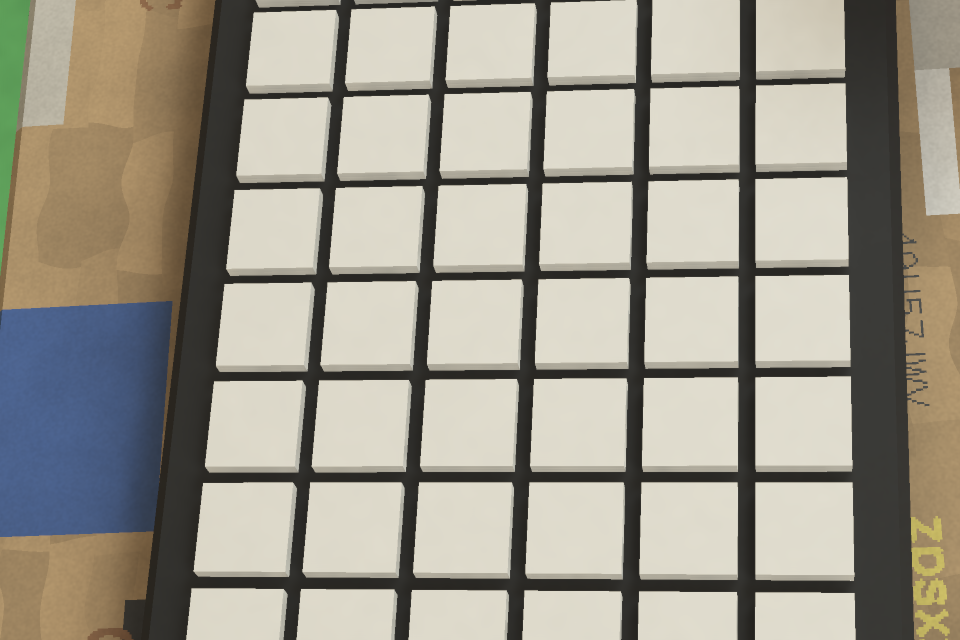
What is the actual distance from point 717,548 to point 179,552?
93 millimetres

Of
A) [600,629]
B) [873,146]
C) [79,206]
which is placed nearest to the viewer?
[600,629]

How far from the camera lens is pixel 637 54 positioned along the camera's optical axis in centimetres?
40.9

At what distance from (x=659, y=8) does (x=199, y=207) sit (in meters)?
0.093

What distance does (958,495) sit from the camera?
0.381m

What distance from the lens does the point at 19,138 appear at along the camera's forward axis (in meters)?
0.439

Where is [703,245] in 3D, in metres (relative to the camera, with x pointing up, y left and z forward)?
(0.013, -0.039, 0.388)

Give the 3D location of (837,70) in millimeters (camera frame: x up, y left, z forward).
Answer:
(45, -64, 399)

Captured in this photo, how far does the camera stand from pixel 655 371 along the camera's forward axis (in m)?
0.383

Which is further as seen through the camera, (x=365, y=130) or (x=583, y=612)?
(x=365, y=130)

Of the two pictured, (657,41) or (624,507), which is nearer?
(624,507)

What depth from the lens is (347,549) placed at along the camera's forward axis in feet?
1.228

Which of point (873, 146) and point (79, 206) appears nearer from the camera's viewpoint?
point (873, 146)

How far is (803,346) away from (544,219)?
0.171 ft

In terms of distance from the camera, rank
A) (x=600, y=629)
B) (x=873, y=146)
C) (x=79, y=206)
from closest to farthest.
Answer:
1. (x=600, y=629)
2. (x=873, y=146)
3. (x=79, y=206)

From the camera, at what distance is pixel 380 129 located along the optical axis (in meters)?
0.407

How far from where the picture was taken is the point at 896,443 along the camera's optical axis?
371mm

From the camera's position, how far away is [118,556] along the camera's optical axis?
15.68 inches

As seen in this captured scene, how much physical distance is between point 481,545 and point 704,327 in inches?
2.13

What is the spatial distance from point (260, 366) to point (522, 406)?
0.047 meters

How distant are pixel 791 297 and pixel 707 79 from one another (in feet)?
0.156

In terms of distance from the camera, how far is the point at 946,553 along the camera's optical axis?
14.83 inches

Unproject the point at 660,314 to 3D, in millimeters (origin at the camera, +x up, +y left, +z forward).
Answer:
(1, -31, 384)
